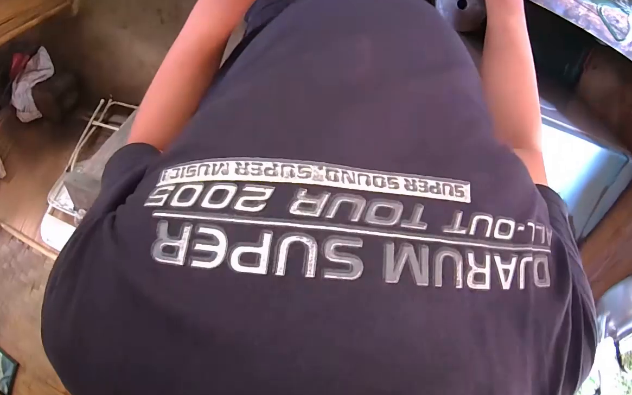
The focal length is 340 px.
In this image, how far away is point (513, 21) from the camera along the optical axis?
0.376m

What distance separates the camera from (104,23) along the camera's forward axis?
57.22 inches

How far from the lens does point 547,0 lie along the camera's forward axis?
44.7 centimetres

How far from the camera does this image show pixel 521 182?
0.743ft

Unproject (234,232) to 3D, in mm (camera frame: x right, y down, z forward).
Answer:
(-44, 20, 179)

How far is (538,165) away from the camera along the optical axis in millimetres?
377

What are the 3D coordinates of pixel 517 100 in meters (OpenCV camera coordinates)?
(0.274, -0.123, 0.381)

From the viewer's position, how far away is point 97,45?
1.573m

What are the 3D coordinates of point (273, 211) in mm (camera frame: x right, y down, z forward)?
(-23, 8, 186)

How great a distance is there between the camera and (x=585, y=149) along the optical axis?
697 millimetres

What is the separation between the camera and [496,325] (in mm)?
179

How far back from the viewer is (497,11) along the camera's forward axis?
1.248 ft
